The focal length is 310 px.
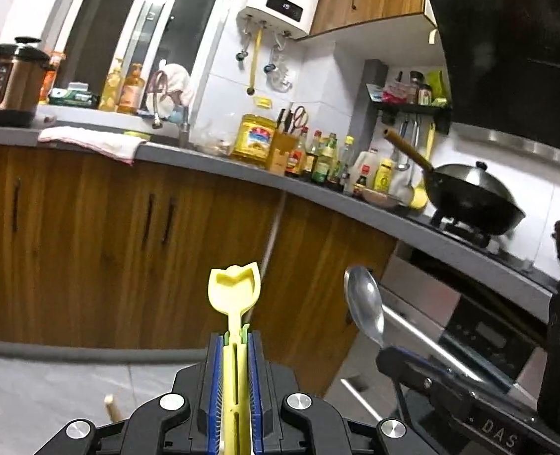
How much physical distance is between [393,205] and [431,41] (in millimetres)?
701

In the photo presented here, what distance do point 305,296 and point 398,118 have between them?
0.967 meters

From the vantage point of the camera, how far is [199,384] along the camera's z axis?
8.3 centimetres

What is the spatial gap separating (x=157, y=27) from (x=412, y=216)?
151.2 centimetres

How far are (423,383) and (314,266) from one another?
29.27 inches

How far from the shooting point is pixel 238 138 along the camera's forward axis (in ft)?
4.486

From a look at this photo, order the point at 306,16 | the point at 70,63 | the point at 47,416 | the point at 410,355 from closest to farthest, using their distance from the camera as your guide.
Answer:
the point at 410,355 < the point at 47,416 < the point at 70,63 < the point at 306,16

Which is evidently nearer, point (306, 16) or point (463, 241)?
point (463, 241)

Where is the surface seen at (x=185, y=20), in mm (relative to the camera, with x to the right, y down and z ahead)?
(-450, -1147, 1326)

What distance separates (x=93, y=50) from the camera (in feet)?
3.630

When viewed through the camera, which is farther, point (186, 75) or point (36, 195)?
point (186, 75)

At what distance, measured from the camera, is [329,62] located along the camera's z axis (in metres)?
1.355

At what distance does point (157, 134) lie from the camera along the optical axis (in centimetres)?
120.5

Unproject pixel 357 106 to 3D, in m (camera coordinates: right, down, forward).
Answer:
(0.412, -0.629, 1.468)

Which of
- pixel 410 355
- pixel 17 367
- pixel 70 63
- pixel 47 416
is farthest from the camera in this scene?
pixel 70 63

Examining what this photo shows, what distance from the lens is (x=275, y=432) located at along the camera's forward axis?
2.59 inches

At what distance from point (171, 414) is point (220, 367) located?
0.095 feet

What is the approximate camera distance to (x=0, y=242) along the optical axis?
605mm

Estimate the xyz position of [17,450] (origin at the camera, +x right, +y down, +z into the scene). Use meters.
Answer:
(-0.690, 0.579, 0.413)

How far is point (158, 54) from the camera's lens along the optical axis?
1.309 metres

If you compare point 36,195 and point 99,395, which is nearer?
point 36,195

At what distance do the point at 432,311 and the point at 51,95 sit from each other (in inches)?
62.14

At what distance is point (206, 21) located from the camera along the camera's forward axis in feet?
4.553
